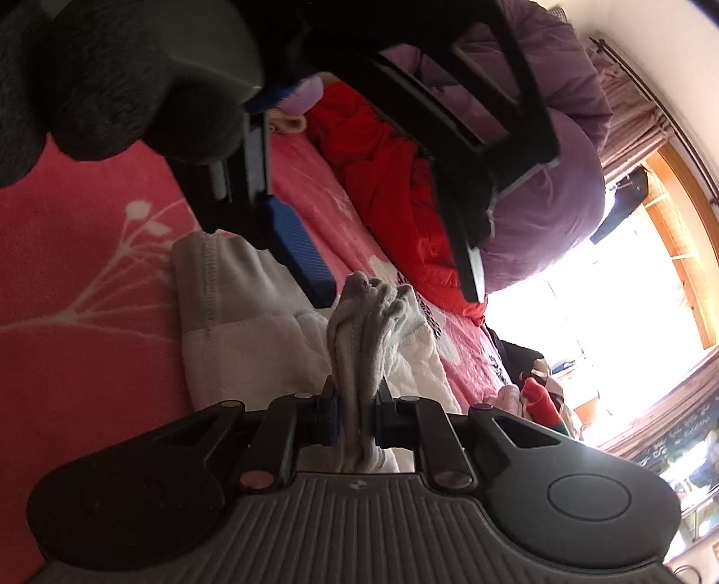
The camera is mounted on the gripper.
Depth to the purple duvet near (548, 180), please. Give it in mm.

453mm

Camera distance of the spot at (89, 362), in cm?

10.5cm

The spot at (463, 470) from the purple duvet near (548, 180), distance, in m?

0.543m

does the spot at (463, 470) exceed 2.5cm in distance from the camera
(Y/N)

Y

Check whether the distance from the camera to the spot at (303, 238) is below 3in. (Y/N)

N

